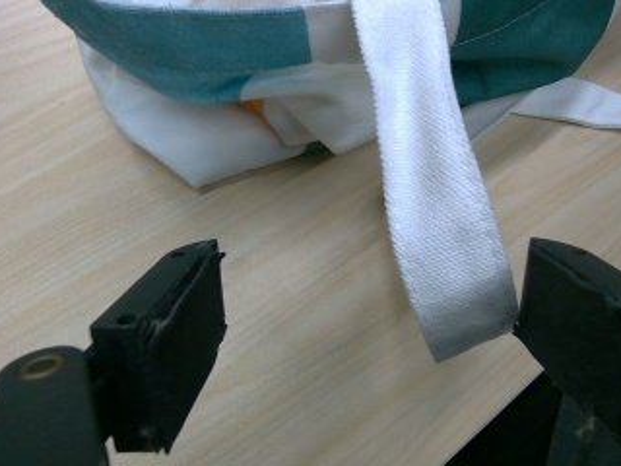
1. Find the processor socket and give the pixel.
This photo doesn't show any processor socket.
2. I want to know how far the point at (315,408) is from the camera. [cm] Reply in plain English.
Roughly 15.6 centimeters from the viewpoint.
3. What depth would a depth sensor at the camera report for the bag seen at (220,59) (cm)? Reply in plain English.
I'd say 12.3 centimeters.
